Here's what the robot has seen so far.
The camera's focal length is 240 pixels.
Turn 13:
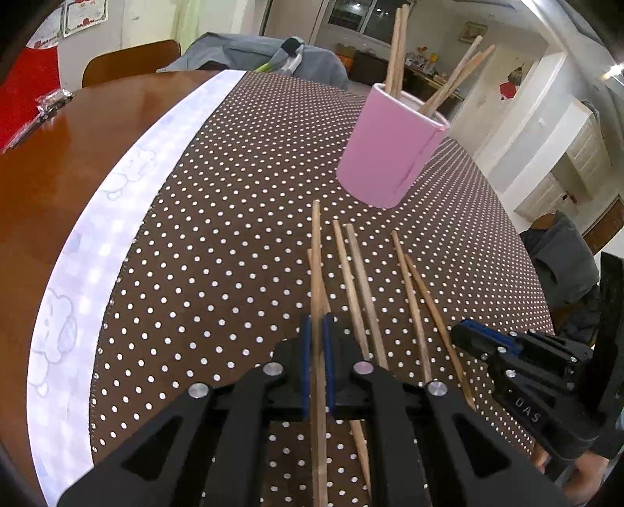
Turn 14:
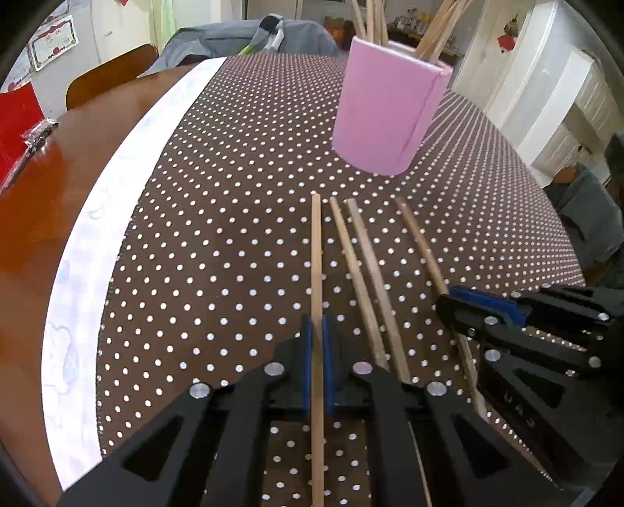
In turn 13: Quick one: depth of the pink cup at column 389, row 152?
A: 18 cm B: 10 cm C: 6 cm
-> A: 18 cm
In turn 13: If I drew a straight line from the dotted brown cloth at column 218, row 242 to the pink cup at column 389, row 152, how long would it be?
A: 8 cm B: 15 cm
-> B: 15 cm
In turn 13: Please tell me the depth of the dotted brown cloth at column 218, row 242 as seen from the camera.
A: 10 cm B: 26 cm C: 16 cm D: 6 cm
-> C: 16 cm
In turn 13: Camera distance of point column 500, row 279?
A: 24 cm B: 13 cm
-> A: 24 cm
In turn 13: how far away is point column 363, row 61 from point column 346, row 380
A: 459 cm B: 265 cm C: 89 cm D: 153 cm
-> A: 459 cm
